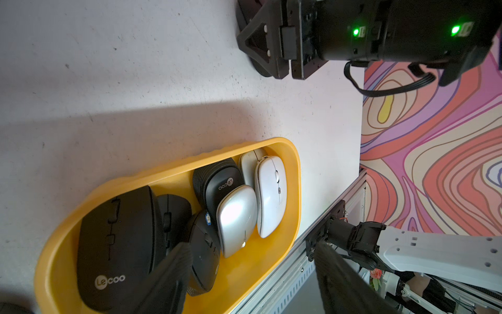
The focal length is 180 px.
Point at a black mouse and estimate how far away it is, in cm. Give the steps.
Position in the image: (201, 232)
Opposite edges: (197, 213), (206, 292)
Apparent span = √((206 - 197)² + (292 - 213)²) = 80 px
Physical span ≈ 8.0 cm
Depth = focal length × physical span / apparent span = 180 × 8.0 / 80 = 18.0 cm
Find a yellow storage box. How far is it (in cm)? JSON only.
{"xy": [248, 266], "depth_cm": 23.1}
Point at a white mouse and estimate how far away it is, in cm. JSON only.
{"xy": [250, 158], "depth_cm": 24.1}
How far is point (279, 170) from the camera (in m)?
0.241
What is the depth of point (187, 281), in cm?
9.8
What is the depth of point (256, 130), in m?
0.266
